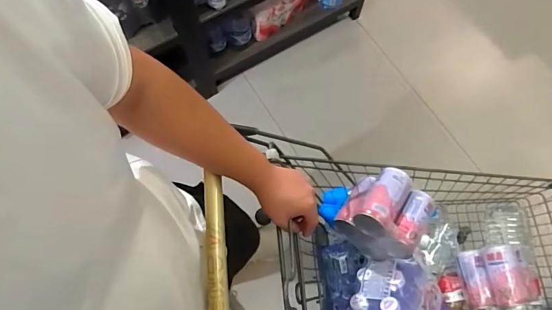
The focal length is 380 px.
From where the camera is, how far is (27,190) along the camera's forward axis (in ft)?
0.769

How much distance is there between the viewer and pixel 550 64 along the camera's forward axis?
2.016m

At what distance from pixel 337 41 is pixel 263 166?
1.387 meters

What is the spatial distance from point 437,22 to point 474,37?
21.0cm

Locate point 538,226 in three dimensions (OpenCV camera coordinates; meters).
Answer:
(0.697, 0.189, 1.022)

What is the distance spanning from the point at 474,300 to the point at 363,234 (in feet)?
1.192

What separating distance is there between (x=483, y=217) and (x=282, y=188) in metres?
0.758

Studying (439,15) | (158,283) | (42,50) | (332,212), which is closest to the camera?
(42,50)

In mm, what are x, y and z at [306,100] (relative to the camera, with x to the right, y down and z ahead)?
(143, -252, 1792)

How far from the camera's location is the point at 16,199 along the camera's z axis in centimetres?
22.8

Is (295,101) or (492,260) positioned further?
(295,101)

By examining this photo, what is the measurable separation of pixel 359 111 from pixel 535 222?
899 millimetres

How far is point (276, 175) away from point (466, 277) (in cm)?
60.2

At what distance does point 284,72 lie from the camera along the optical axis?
1.778 meters

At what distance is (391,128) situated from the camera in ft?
5.700

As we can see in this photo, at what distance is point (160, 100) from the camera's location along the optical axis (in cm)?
44.8

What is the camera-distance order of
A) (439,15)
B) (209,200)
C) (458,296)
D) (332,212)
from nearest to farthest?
1. (209,200)
2. (332,212)
3. (458,296)
4. (439,15)

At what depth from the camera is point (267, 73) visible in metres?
1.780

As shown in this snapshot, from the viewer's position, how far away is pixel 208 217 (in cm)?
55.4

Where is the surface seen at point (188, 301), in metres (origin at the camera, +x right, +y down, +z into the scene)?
(-0.097, 0.164, 0.429)

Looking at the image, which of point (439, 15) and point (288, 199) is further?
point (439, 15)

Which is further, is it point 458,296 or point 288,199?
point 458,296

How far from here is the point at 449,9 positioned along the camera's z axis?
201.4 cm
